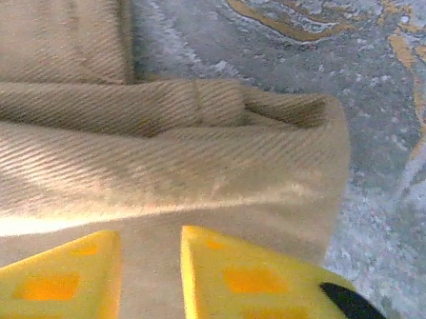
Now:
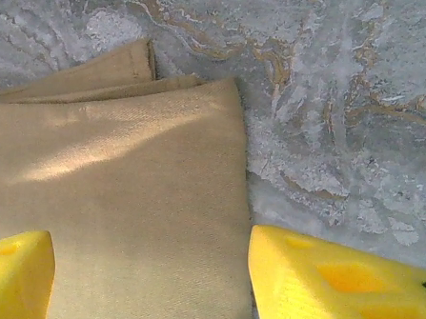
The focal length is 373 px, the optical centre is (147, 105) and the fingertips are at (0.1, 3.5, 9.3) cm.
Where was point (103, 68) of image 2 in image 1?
[4, 20]
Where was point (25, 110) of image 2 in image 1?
out of view
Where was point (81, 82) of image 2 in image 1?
out of view
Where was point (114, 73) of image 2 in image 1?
[30, 42]
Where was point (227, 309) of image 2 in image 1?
out of view
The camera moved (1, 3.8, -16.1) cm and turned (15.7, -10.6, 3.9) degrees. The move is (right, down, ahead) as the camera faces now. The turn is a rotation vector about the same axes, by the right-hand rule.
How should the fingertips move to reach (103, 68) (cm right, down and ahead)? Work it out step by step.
Same point in image 1: (4, 20)
Lens distortion: small
Corrected for the turn = (4, 20) rotated by (-15.7, 10.6, -3.9) degrees = (79, 132)
Shift in y = 132 − 68 = 64 px
Pixels from centre = 132 − 105 = 27 px
Depth = (focal length × move down − pixels from centre × move ahead) ÷ shift = (373 × 3.8 − 27 × (-16.1)) ÷ 64 = (1417.4 − (-434.7)) ÷ 64 = 1852.1 ÷ 64 = 28.9 cm
Right of the camera = (x − centre x) × depth ÷ focal length = (103 − 147) × 28.9 ÷ 373 = -3.4 cm
Down from the camera = (y − centre y) × depth ÷ focal length = (68 − 105) × 28.9 ÷ 373 = -2.9 cm
Offset = (right, down, depth) − fingertips = (-3.4, -2.9, 28.9) − (0.1, 3.5, 9.3) = (-3.5, -6.4, 19.6) cm
Would the fingertips close on that exact spot? no
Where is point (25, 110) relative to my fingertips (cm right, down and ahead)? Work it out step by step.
Same point in image 1: out of view, so can't triangulate
Estimated depth ≈ 29.5 cm
Right of the camera = (x − centre x) × depth ÷ focal length = (25 − 147) × 29.5 ÷ 373 = -9.6 cm
Down from the camera = (y − centre y) × depth ÷ focal length = (110 − 105) × 29.5 ÷ 373 = 0.4 cm
Offset = (right, down, depth) − fingertips = (-9.6, 0.4, 29.5) − (0.1, 3.5, 9.3) = (-9.7, -3.1, 20.2) cm
Would the fingertips close on that exact spot? no
